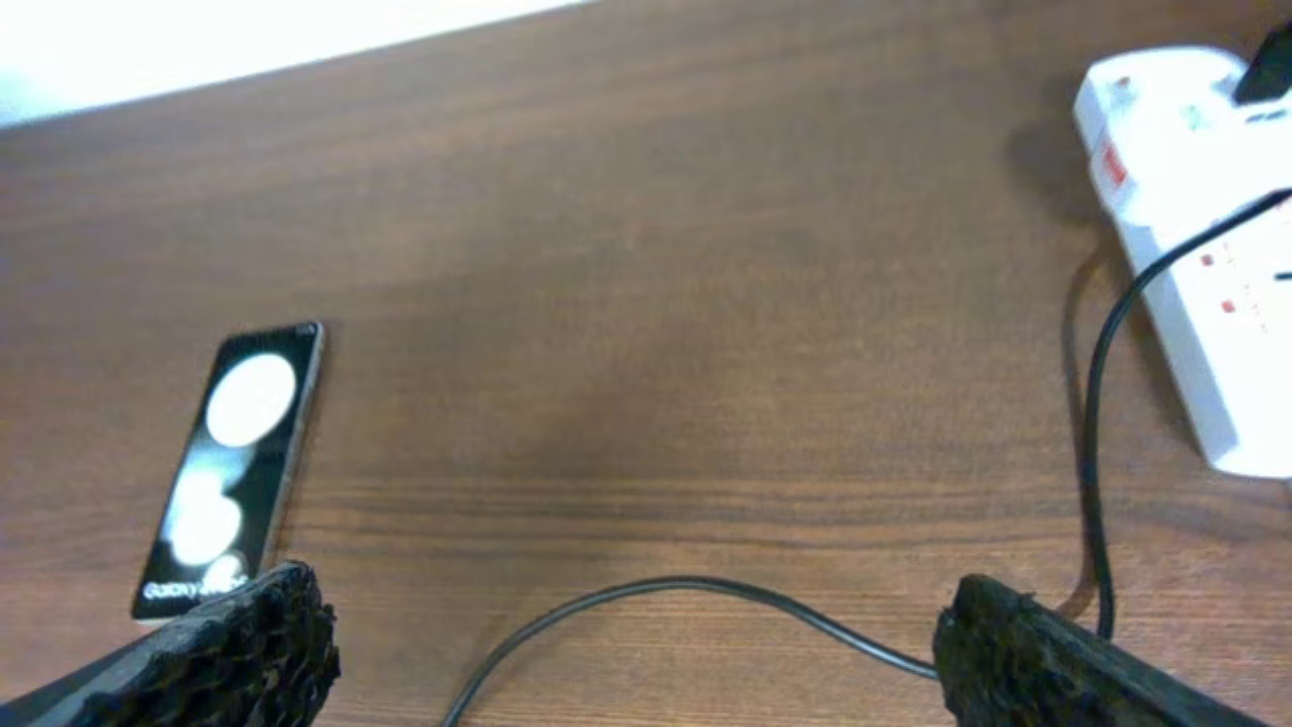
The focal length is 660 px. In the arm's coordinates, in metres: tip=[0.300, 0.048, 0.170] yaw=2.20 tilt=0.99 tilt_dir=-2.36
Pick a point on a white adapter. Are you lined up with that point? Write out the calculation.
White adapter: at (1192, 150)
Going straight down, the gripper lands at: (751, 694)
Offset right in the picture ~ 0.189 m
Offset up in the picture ~ 0.180 m
Picture right, in the arm's axes = (cos(yaw), sin(yaw)) = (cos(2.20), sin(2.20)) = (-0.589, 0.808)
Picture up, in the arm's axes = (-sin(yaw), cos(yaw)) = (-0.808, -0.589)
Move = offset right * picture right + offset up * picture up = 0.189 * (-0.589, 0.808) + 0.180 * (-0.808, -0.589) = (-0.257, 0.047) m
Goal = tip + move = (0.300, 0.048) + (-0.257, 0.047) = (0.043, 0.095) m
Distance to move = sqrt((-0.257)**2 + 0.047**2) = 0.261 m
Lined up (within 0.02 m)? 0.261 >= 0.02, so no
